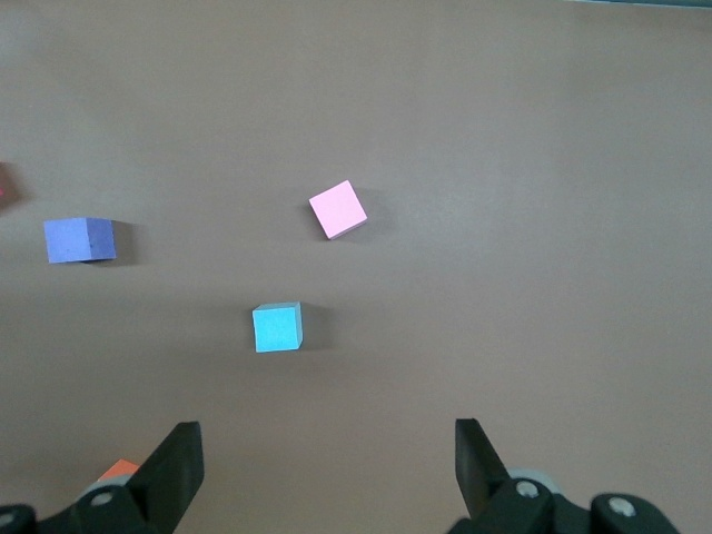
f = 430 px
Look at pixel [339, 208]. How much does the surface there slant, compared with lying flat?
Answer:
1 deg
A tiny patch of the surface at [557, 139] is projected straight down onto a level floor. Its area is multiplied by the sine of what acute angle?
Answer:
90 deg
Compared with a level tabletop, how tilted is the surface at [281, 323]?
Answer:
1 deg
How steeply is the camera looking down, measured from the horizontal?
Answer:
86 deg
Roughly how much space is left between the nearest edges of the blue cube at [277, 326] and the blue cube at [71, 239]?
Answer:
23.3 centimetres
